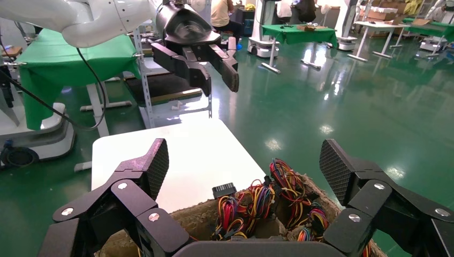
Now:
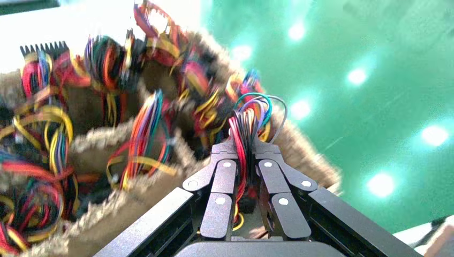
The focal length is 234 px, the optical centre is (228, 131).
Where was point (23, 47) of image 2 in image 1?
[215, 188]
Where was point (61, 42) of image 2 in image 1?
[231, 183]
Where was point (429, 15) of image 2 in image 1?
out of view
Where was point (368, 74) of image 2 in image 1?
[409, 177]
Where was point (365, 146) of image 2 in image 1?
out of view
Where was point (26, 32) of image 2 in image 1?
[144, 146]
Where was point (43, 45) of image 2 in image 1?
[224, 186]
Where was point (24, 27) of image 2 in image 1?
[142, 142]
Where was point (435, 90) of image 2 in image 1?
out of view
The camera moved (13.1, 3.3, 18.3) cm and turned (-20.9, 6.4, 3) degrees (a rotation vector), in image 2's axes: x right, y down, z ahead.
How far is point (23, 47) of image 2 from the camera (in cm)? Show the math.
Same point in image 1: (215, 188)
Lens distortion: small
Without the rotation = (215, 188) rotated by (20.9, -6.4, -3) degrees = (190, 103)
Disparity in x = 190 − 23 = 167 px
Pixels from centre = 190 − 228 = -38 px
Depth = (focal length × move right − pixels from centre × move ahead) / disparity = (234 × 13.1 − (-38) × 18.3) / 167 = (3065.4 − (-695.4)) / 167 = 3760.8 / 167 = 22.5 cm
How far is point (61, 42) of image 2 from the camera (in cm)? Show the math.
Same point in image 1: (231, 183)
Lens distortion: small
Without the rotation = (231, 183) rotated by (20.9, -6.4, -3) degrees = (205, 97)
Disparity in x = 205 − 61 = 144 px
Pixels from centre = 205 − 228 = -23 px
Depth = (focal length × move right − pixels from centre × move ahead) / disparity = (234 × 13.1 − (-23) × 18.3) / 144 = (3065.4 − (-420.9)) / 144 = 3486.3 / 144 = 24.2 cm
